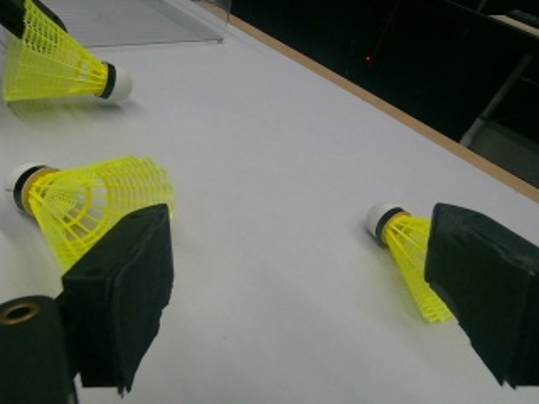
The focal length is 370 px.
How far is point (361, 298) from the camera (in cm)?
21.4
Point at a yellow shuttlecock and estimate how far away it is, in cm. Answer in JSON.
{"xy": [63, 206], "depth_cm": 17.1}
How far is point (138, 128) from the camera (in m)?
0.279
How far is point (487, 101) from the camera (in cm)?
152.6
